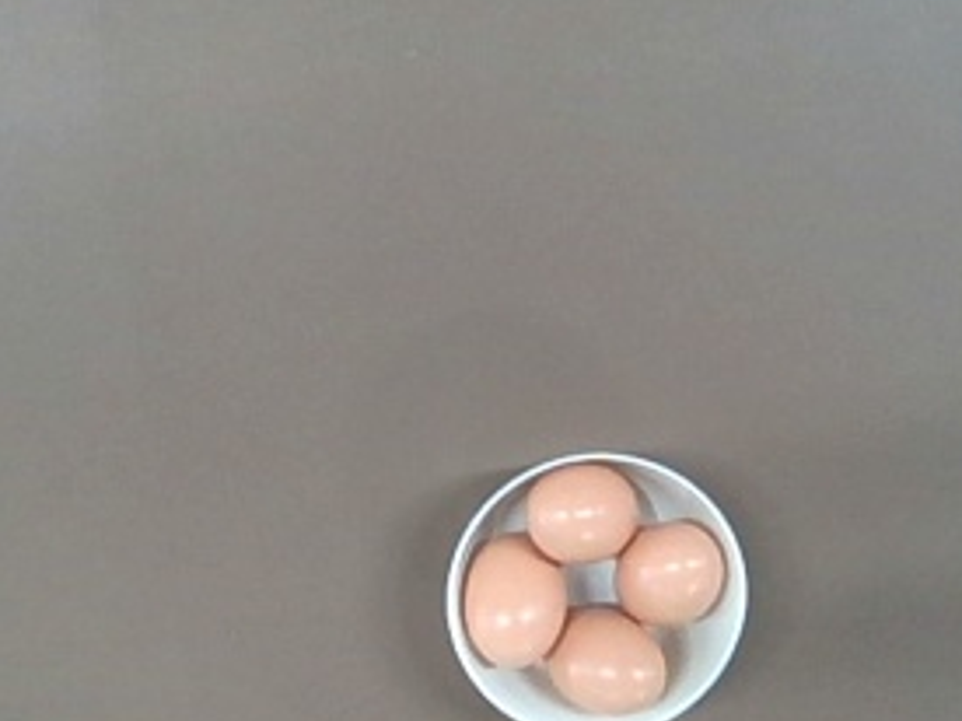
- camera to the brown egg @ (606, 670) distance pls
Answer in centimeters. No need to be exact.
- approx. 53 centimetres
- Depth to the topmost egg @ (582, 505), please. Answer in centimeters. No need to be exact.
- approx. 53 centimetres
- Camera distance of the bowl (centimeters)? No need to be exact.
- approx. 55 centimetres
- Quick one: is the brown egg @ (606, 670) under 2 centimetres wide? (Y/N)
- N
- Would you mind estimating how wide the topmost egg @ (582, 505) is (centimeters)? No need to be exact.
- approx. 4 centimetres
